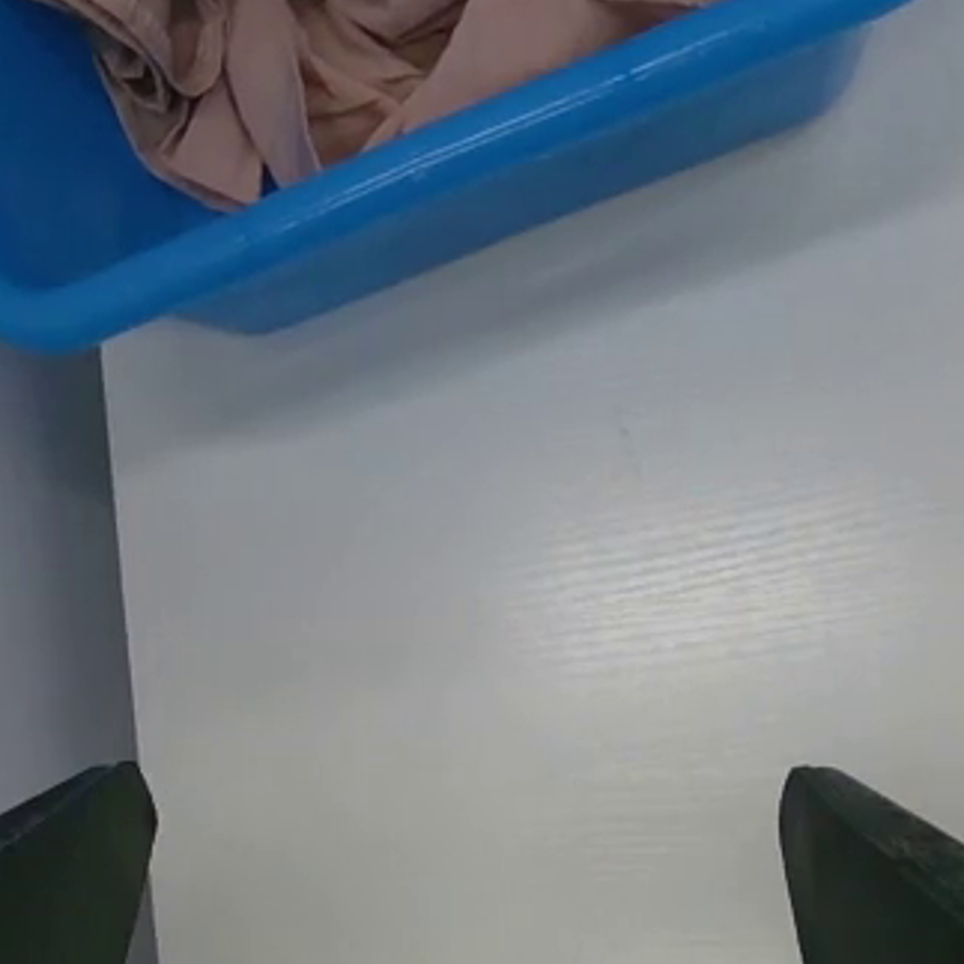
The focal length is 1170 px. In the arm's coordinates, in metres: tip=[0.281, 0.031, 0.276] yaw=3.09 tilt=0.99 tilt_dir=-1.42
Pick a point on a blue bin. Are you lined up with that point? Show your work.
Blue bin: at (64, 246)
Spot straight below the gripper: (714, 753)
Gap right in the picture ≈ -0.192 m
Gap up in the picture ≈ 0.165 m
Picture right, in the arm's axes = (cos(yaw), sin(yaw)) = (cos(3.09), sin(3.09)) = (-0.999, 0.052)
Picture up, in the arm's axes = (-sin(yaw), cos(yaw)) = (-0.052, -0.999)
Move = gap right · picture right + gap up · picture up = -0.192 · (-0.999, 0.052) + 0.165 · (-0.052, -0.999) = (0.183, -0.175) m
Target = tip + move = (0.281, 0.031) + (0.183, -0.175) = (0.464, -0.144) m
Distance to move = √(0.183² + (-0.175)²) = 0.253 m
Lined up (within 0.02 m)? 0.253 ≥ 0.02, so no
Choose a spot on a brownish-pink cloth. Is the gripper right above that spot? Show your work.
Brownish-pink cloth: at (264, 52)
Spot straight below the gripper: (714, 753)
Gap right in the picture ≈ -0.147 m
Gap up in the picture ≈ 0.251 m
Picture right, in the arm's axes = (cos(yaw), sin(yaw)) = (cos(3.09), sin(3.09)) = (-0.999, 0.052)
Picture up, in the arm's axes = (-sin(yaw), cos(yaw)) = (-0.052, -0.999)
Move = gap right · picture right + gap up · picture up = -0.147 · (-0.999, 0.052) + 0.251 · (-0.052, -0.999) = (0.134, -0.258) m
Target = tip + move = (0.281, 0.031) + (0.134, -0.258) = (0.415, -0.227) m
Distance to move = √(0.134² + (-0.258)²) = 0.291 m
Lined up (within 0.02 m)? 0.291 ≥ 0.02, so no
